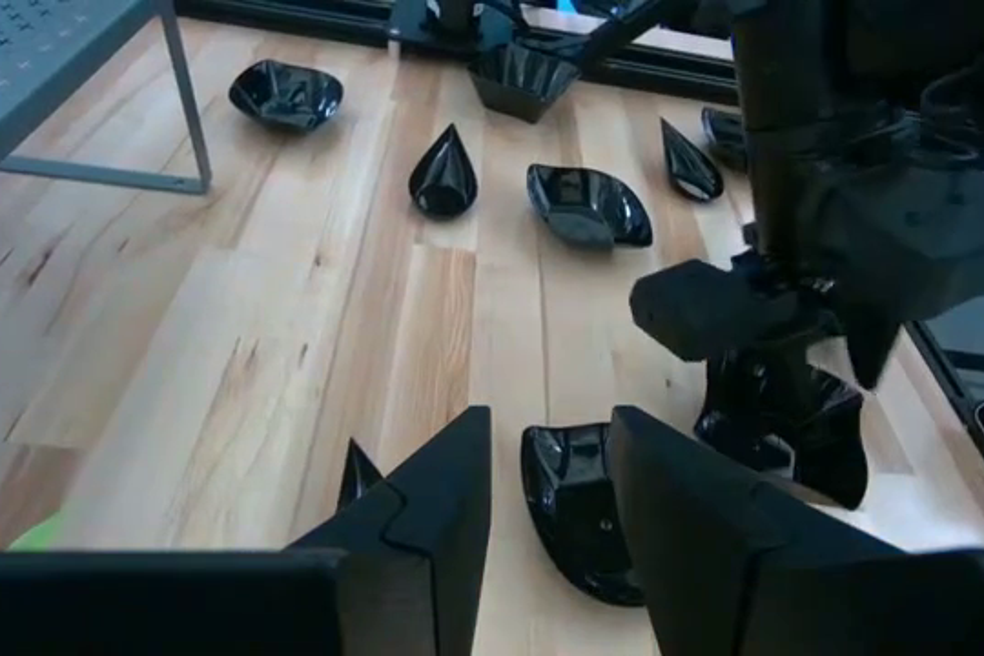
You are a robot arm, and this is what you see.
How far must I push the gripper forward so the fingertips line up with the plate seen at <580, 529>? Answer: Approximately 4.6 in
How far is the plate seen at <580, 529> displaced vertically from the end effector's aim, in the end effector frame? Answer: 4.5 in down
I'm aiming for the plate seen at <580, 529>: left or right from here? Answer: Right
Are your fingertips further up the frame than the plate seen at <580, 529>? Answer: Yes
